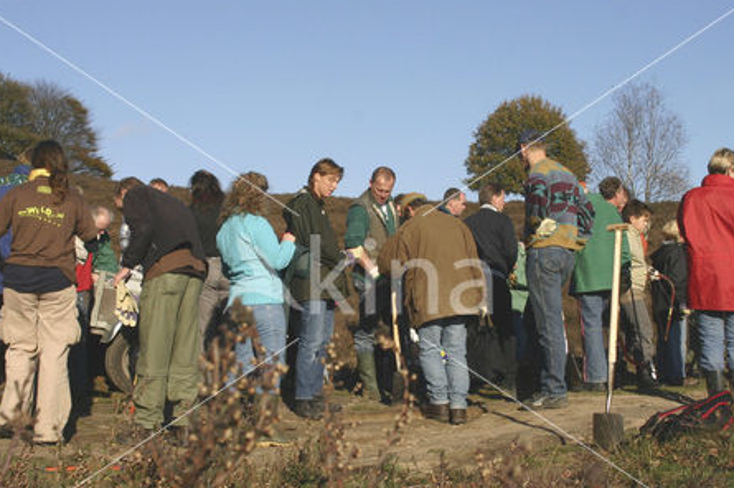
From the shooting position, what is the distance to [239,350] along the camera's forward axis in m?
7.05

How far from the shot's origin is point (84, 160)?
70.4 m

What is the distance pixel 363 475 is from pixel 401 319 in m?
4.36

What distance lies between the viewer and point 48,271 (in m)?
5.87

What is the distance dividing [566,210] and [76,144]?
231 feet

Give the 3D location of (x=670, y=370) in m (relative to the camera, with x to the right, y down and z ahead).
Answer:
(3.42, 1.42, 9.26)

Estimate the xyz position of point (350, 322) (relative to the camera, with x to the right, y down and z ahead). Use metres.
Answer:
(-0.27, 1.29, 13.51)

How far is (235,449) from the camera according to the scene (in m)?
2.36

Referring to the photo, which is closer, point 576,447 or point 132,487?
point 132,487

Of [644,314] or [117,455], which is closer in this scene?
[117,455]

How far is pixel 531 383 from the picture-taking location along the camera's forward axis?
9402mm

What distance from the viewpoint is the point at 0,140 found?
2469 inches

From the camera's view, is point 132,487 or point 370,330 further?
point 370,330

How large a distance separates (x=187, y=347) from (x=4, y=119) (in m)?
70.1

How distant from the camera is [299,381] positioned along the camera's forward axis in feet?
24.4

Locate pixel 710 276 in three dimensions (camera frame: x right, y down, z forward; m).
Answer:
(2.85, 0.27, 6.85)

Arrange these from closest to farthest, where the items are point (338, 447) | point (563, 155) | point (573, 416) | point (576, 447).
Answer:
point (338, 447) → point (576, 447) → point (573, 416) → point (563, 155)

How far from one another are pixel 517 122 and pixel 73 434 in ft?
202

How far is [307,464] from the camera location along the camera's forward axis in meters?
4.81

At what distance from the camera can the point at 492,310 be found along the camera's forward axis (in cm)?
878

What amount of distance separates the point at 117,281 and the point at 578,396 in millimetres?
4558

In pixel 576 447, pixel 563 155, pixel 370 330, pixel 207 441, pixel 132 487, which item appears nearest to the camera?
pixel 207 441

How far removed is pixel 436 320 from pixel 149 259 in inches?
98.3
